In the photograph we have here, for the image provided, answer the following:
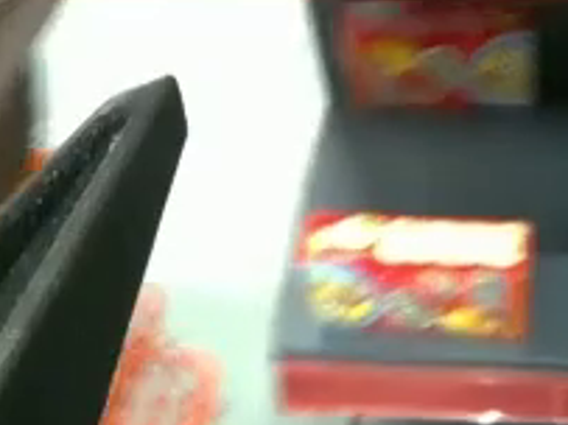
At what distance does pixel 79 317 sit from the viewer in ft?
0.342

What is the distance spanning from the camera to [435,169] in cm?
67.3

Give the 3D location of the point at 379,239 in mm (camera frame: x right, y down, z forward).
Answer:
(56, 15, 538)

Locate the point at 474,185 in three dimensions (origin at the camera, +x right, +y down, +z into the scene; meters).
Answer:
(0.138, -0.019, 0.659)

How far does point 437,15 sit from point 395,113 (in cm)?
11.0

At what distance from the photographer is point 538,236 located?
62.7 cm

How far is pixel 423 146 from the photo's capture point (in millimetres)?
686

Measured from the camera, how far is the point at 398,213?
65.4 centimetres

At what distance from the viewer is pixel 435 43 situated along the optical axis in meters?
0.635

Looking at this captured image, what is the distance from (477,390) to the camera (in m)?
0.590

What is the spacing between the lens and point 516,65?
63.9cm

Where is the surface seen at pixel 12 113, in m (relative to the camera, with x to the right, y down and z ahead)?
(-0.097, -0.037, 0.365)

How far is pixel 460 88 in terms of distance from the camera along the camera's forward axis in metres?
0.666
